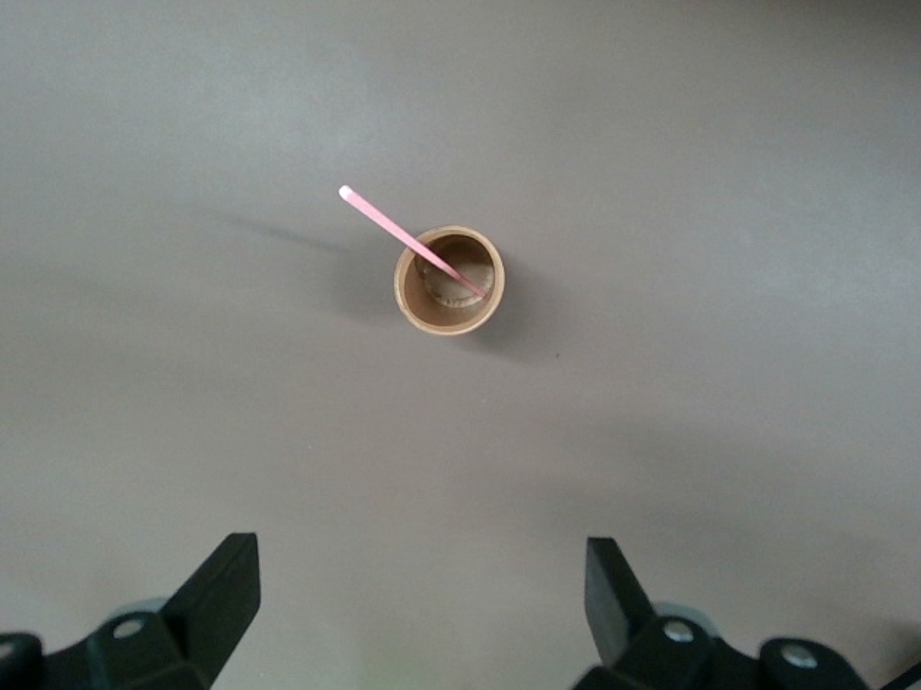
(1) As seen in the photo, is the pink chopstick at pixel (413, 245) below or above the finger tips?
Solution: above
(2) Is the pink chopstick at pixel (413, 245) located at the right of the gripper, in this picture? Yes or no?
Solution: no
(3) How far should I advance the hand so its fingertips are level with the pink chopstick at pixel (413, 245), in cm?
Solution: 25 centimeters
